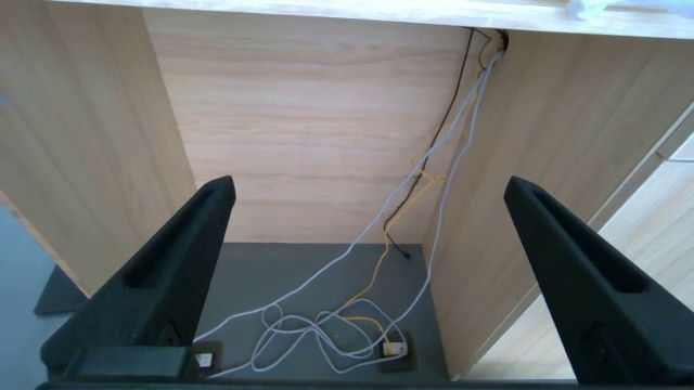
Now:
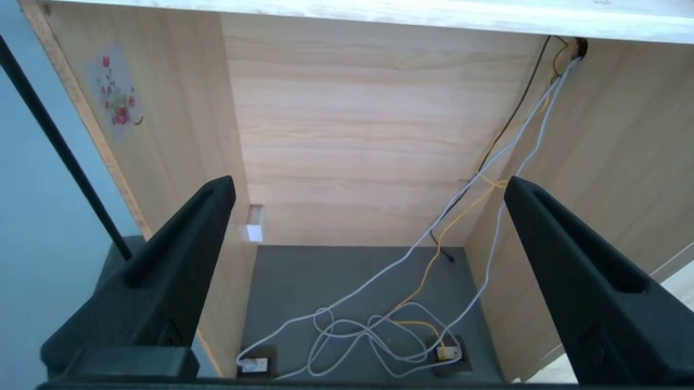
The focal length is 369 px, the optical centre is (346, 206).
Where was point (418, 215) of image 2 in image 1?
[369, 211]
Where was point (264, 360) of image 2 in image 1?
[208, 355]
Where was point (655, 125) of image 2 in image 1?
[556, 115]
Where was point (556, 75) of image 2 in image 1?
[482, 69]
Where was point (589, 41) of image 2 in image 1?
[510, 34]
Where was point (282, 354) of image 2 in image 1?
[227, 350]
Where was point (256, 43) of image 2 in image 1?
[182, 40]
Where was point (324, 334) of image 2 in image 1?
[271, 329]
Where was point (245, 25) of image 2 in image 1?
[169, 21]
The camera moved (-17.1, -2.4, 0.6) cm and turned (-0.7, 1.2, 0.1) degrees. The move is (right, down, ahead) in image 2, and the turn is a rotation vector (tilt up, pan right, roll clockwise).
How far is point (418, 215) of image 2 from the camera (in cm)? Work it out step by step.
In image 1: (369, 211)
Lens distortion: small
With the camera's turn undone = (369, 211) rotated by (0.7, -1.2, -0.1) degrees = (361, 206)
Disparity in x = 361 - 418 = -57 px
Pixels from centre = 361 - 346 = 15 px
Depth = (focal length · move right - pixels from centre · move ahead) / disparity = (369 · (-17.1) - 15 · 0.6) / (-57) = (-6309.9 - 9) / (-57) = -6318.9 / (-57) = 110.9 cm
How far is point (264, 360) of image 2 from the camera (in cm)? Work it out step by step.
In image 1: (208, 355)
Lens distortion: small
With the camera's turn undone = (208, 355) rotated by (0.7, -1.2, -0.1) degrees = (200, 351)
Disparity in x = 200 - 264 = -64 px
Pixels from centre = 200 - 346 = -146 px
Depth = (focal length · move right - pixels from centre · move ahead) / disparity = (369 · (-17.1) - (-146) · 0.6) / (-64) = (-6309.9 - (-87.6)) / (-64) = -6222.3 / (-64) = 97.2 cm
